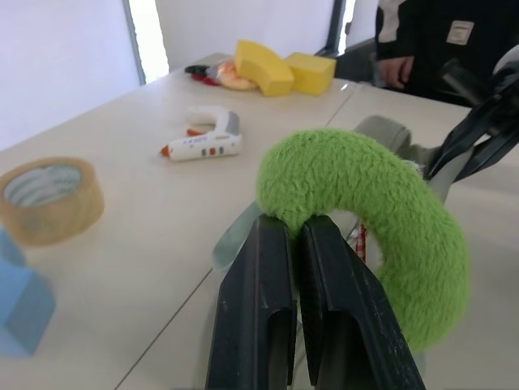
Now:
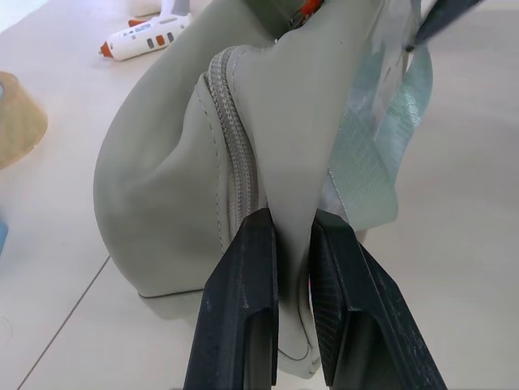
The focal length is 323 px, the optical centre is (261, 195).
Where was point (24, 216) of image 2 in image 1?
[72, 294]
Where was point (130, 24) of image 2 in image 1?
[189, 133]
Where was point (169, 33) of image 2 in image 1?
[221, 147]
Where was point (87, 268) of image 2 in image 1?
[125, 360]
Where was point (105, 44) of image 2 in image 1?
[166, 147]
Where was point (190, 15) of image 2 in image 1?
[241, 135]
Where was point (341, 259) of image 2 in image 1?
on the gripper
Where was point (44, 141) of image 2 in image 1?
[99, 223]
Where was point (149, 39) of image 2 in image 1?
[204, 149]
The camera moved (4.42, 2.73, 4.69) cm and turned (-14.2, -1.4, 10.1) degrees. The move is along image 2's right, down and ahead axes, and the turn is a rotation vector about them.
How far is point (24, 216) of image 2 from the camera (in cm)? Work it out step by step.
In image 1: (72, 294)
Lens distortion: too large to triangulate
Depth ≈ 26.4 cm
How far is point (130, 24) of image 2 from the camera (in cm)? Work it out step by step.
In image 1: (189, 133)
Lens distortion: small
With the camera's turn undone = (189, 133) rotated by (14.2, 1.4, -10.1) degrees = (174, 60)
Shift in x = 174 - 130 = 44 px
Pixels from centre = 174 - 261 = -87 px
Depth = (focal length * move right - pixels from centre * move ahead) / shift = (323 * 4.42 - (-87) * 4.69) / 44 = (1427.66 - (-408.03)) / 44 = 1835.69 / 44 = 41.7 cm
